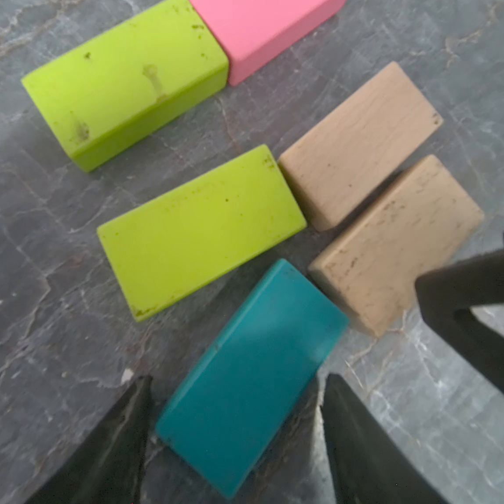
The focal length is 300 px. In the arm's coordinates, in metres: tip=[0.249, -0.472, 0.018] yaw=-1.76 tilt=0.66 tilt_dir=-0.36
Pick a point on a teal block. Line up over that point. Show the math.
Teal block: at (260, 356)
Where the gripper would land: (235, 399)
Error right in the image ≈ 0.007 m
Error up in the image ≈ 0.013 m
Image right, in the arm's axes = (cos(yaw), sin(yaw)) = (cos(-1.76), sin(-1.76)) = (-0.188, -0.982)
Image up, in the arm's axes = (-sin(yaw), cos(yaw)) = (0.982, -0.188)
Move = error right × image right + error up × image up = 0.007 × (-0.188, -0.982) + 0.013 × (0.982, -0.188) = (0.011, -0.009) m
New position = tip + move = (0.249, -0.472) + (0.011, -0.009) = (0.260, -0.481) m
Distance to move = √(0.011² + (-0.009)²) = 0.014 m
Lined up before moving (within 0.02 m)? 0.014 < 0.02, so yes
